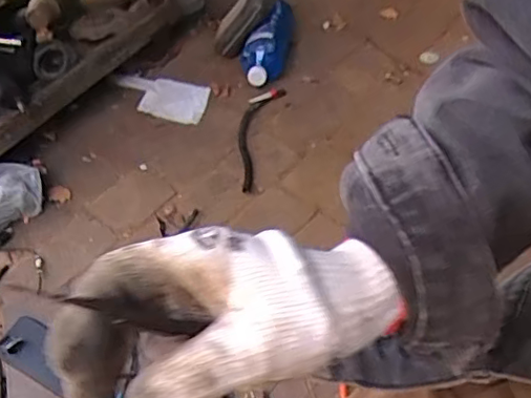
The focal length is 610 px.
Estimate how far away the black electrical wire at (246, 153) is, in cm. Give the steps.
Endpoints: (278, 88), (242, 192)
Physical span ≈ 22.2 cm
Span in the image = √((278 - 242)² + (192 - 88)²) = 110 px
Distance = focal length · physical span / span in the image = 610 · 22.2 / 110 = 123.1 cm
